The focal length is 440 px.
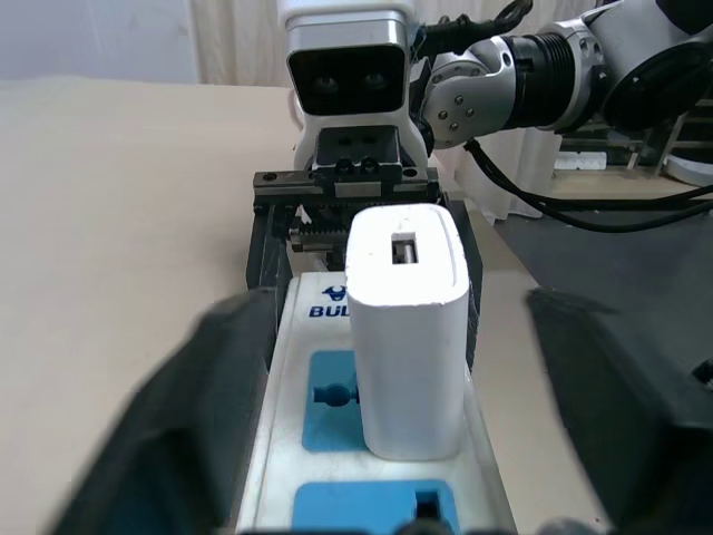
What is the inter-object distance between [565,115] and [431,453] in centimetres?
25.2

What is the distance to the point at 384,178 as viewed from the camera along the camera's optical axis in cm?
18.4

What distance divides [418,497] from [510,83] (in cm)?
23.6

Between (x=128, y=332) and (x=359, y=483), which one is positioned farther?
(x=128, y=332)

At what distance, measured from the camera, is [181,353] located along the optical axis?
0.071 metres

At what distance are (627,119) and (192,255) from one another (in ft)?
0.901

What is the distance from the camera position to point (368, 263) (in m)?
0.091

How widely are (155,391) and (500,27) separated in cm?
17.8

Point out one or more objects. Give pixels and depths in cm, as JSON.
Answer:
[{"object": "power strip", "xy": [383, 469], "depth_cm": 9.1}]

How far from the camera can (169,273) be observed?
0.744ft

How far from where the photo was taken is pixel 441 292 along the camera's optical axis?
0.264 ft

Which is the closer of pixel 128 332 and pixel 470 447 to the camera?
pixel 470 447

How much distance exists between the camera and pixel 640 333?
0.230ft

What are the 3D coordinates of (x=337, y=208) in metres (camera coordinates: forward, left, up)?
(0.196, 0.009, 0.027)

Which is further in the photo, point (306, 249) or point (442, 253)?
point (306, 249)

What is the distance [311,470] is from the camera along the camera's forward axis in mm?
91

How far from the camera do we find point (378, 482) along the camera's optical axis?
0.291 feet

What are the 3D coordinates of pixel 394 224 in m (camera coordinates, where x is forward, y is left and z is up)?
(0.103, -0.009, 0.011)
